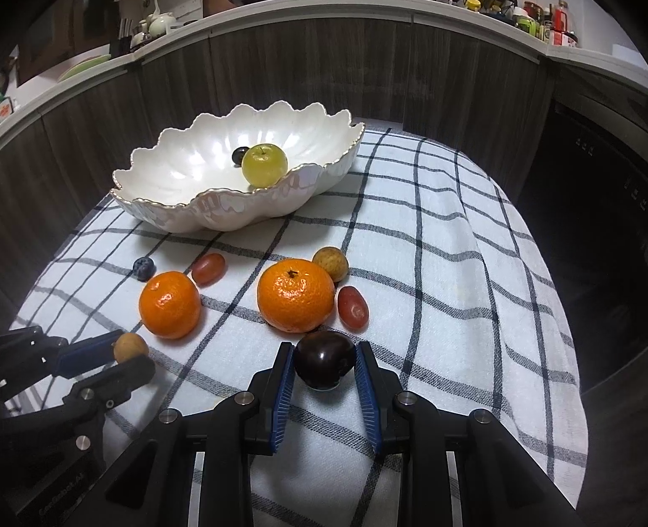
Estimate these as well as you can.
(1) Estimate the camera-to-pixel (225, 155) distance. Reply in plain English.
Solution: Depth: 0.340 m.
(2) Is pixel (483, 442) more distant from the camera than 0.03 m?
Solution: Yes
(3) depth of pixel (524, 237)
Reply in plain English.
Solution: Roughly 0.207 m from the viewpoint.
